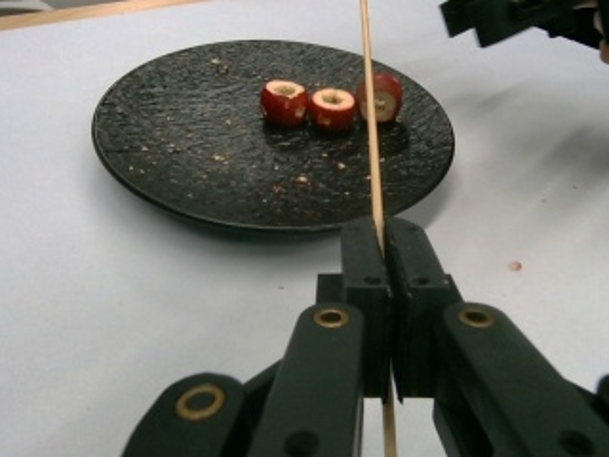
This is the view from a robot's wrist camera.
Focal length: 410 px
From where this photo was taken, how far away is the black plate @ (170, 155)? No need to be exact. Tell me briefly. Around 23 cm.
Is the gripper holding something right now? Yes, it is.
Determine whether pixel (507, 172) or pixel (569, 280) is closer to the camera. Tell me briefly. Pixel (569, 280) is closer to the camera.
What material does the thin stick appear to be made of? Wood or bamboo
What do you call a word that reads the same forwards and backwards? A palindrome
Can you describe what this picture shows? A robot gripper holds a thin wooden stick in front of a dark textured plate with three small red, cored pieces that look like fruit or radishes, on a white surface.
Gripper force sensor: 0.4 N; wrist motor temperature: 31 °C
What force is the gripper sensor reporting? 0.4 N
